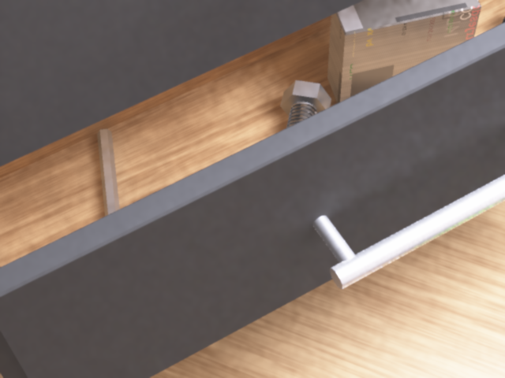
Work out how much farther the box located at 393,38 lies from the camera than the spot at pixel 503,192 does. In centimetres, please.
8
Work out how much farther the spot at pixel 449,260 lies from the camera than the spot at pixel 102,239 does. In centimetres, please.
34
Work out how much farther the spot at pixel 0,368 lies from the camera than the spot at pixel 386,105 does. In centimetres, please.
19
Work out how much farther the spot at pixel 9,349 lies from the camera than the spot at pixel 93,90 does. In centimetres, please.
22
